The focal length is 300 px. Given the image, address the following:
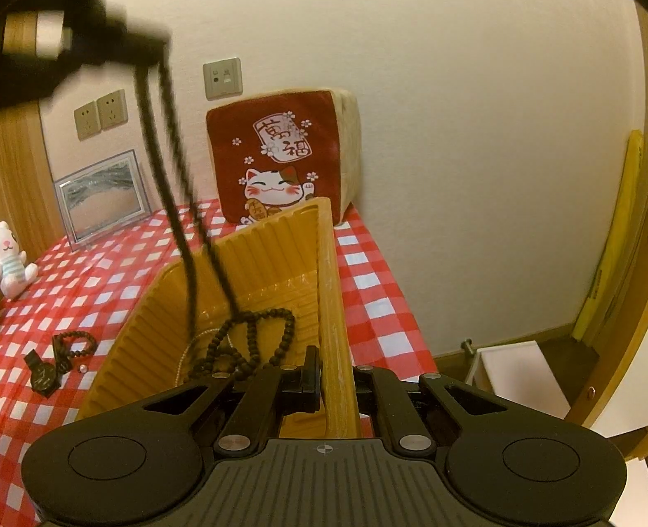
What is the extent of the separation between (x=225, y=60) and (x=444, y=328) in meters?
1.043

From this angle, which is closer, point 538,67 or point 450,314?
point 538,67

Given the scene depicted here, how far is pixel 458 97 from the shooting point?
64.6 cm

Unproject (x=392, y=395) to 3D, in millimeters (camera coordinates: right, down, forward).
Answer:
(18, 35, 76)

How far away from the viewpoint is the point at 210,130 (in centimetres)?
48.4

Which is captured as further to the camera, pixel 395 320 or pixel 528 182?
pixel 528 182

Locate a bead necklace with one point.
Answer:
[246,345]

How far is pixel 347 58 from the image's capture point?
0.591 metres

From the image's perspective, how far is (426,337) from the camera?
1.024 meters

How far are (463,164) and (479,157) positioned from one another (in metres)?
0.055

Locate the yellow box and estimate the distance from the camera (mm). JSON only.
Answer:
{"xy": [331, 307], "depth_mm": 138}

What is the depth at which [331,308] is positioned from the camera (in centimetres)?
13.8

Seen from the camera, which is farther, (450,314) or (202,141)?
(450,314)

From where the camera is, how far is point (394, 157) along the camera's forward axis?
0.719 m

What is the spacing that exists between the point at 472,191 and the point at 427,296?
13.86 inches

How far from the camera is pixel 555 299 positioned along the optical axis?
3.329 ft

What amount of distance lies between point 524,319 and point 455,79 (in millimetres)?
936

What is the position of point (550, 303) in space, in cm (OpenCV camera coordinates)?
(93.3, 15.0, 102.0)

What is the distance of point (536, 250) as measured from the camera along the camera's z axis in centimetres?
89.1
